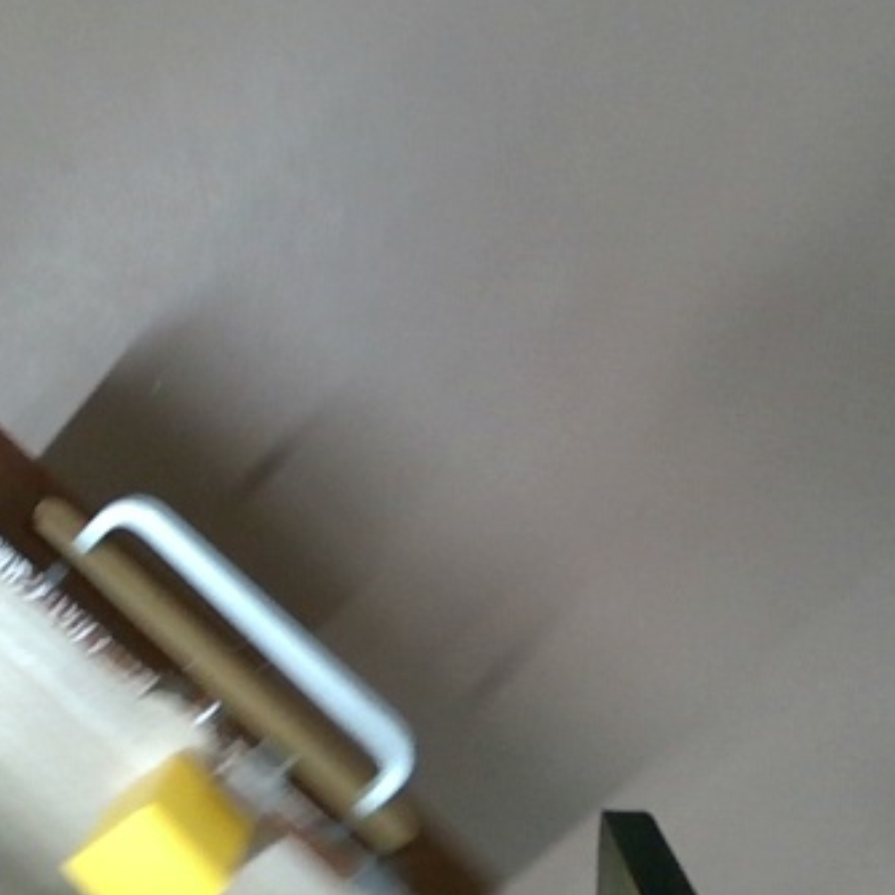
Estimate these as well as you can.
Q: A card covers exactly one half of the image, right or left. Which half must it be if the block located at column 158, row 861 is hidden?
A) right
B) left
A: B
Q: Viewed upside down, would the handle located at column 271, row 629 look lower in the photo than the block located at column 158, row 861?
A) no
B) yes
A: B
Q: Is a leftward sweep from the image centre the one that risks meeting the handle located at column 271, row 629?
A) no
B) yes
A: B
